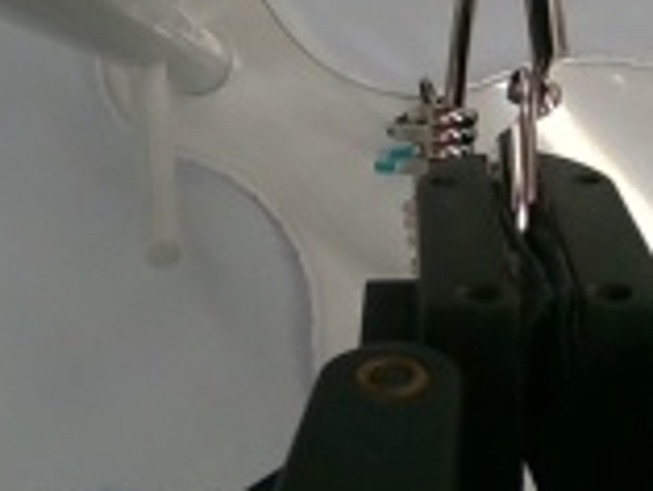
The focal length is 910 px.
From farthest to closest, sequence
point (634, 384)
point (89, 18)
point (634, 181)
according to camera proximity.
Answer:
point (634, 181) > point (89, 18) > point (634, 384)

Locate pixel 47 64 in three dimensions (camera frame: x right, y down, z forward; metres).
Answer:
(-0.084, -0.056, 0.285)

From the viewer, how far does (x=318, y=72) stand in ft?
0.91

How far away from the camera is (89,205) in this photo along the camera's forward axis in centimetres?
28.8

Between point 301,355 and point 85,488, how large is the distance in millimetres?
78

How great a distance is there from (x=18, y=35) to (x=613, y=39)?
18.4 centimetres

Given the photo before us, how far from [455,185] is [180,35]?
0.342 feet

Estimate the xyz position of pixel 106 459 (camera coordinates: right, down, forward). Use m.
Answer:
(-0.067, 0.066, 0.295)

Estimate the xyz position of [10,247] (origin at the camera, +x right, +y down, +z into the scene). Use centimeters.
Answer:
(-9.6, 0.0, 29.1)

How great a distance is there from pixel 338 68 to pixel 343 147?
0.081 feet

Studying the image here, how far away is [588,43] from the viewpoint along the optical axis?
0.27m

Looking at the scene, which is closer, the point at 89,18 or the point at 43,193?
the point at 89,18

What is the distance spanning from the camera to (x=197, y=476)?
294mm

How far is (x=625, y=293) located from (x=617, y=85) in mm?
207

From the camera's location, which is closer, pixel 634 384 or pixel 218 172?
pixel 634 384

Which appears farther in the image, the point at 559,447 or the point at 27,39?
the point at 27,39

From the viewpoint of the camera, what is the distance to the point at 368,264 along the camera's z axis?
28.1cm

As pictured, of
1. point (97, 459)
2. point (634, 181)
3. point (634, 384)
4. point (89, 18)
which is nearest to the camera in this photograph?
point (634, 384)

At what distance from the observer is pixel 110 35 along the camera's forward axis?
0.552 feet

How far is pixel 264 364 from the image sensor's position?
0.950 ft

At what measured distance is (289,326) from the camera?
28.8 centimetres

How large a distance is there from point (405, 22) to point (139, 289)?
4.59 inches

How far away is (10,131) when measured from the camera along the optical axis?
0.943ft
